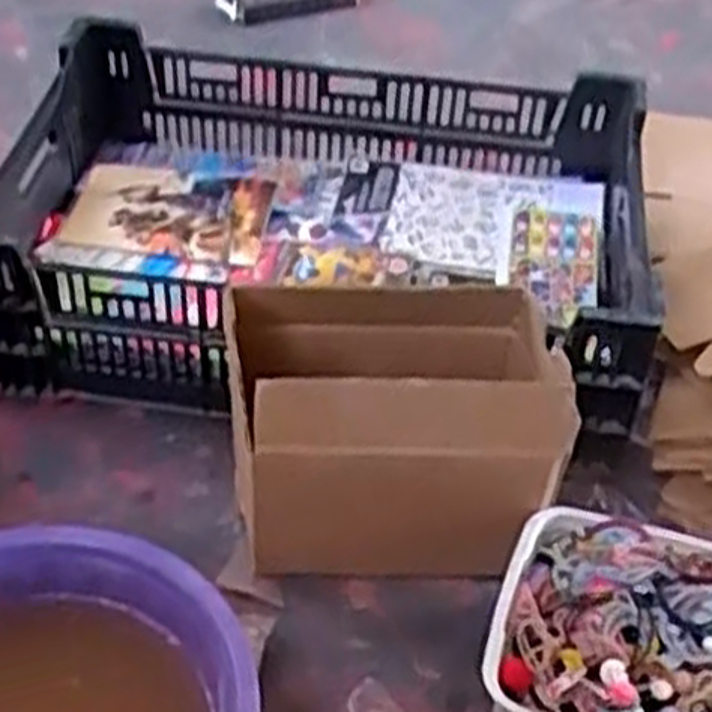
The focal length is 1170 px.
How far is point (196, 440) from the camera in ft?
3.478

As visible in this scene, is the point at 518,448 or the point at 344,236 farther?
the point at 344,236

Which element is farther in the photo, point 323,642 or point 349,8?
point 349,8

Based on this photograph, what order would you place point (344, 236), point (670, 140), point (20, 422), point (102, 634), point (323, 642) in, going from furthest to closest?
point (670, 140), point (344, 236), point (20, 422), point (323, 642), point (102, 634)

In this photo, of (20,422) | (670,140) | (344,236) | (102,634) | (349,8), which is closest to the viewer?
(102,634)

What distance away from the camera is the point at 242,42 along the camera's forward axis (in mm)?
1578

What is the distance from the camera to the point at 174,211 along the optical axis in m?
1.187

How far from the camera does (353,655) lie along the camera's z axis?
3.014ft

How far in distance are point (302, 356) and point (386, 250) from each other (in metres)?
0.272

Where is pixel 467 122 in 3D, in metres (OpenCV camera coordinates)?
(0.117, -0.244, 1.239)

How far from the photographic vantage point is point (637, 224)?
1.058 m

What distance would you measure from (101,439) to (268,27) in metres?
0.719

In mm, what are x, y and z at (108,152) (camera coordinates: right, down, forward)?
(-266, -218, 1262)

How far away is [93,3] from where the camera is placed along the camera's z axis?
1.812 metres

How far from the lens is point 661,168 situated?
53.77 inches

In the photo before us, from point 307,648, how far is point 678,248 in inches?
23.80

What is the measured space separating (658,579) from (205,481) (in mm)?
416

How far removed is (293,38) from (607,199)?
554 millimetres

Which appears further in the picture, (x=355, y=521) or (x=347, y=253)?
(x=347, y=253)

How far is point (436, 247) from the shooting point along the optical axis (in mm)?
1175

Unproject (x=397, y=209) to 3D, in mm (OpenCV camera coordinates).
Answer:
(42, -149, 1203)

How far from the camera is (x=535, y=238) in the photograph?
1159 millimetres

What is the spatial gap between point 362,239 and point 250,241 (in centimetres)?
11.3
